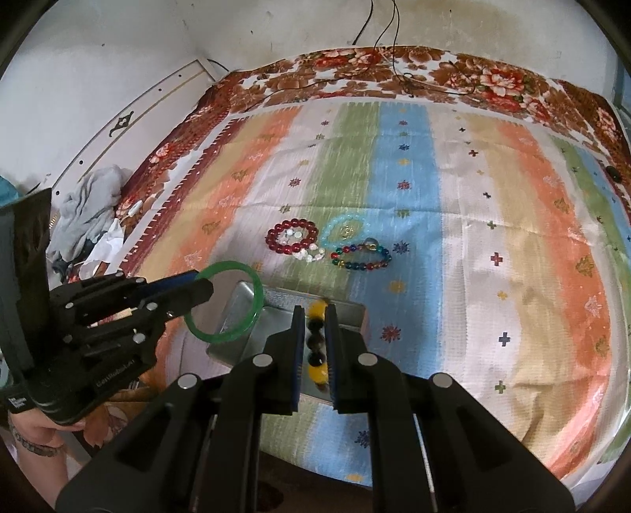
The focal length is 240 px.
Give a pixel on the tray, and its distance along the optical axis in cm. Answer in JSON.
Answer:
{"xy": [276, 307], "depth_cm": 25.8}

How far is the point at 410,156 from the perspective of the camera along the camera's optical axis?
1.308ft

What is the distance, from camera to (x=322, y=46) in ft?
2.550

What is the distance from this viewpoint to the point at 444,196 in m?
0.334

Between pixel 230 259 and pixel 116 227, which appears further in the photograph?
pixel 116 227

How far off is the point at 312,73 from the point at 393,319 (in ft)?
3.004

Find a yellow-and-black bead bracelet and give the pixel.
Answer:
[315,335]

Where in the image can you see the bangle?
(258, 294)

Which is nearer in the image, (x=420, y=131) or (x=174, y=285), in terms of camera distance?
(x=174, y=285)

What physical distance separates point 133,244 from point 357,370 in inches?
22.82

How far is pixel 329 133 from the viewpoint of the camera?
1.634 feet

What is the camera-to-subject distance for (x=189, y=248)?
39.5 cm

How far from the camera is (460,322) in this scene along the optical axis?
0.757 ft

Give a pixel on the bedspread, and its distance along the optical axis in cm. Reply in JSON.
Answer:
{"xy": [512, 237], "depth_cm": 27.0}

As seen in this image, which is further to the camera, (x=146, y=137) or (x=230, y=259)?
(x=146, y=137)

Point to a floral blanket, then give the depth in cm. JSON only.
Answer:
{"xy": [394, 74], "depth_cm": 63.5}

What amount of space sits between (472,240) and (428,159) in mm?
184

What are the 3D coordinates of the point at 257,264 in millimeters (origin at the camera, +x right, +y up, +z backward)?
(-84, -13, -344)

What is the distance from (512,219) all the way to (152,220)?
28.68 inches

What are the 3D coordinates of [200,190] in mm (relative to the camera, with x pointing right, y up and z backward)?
(-261, 149, -495)

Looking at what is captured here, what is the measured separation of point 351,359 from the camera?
3.13 inches

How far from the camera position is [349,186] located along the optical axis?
39.1cm
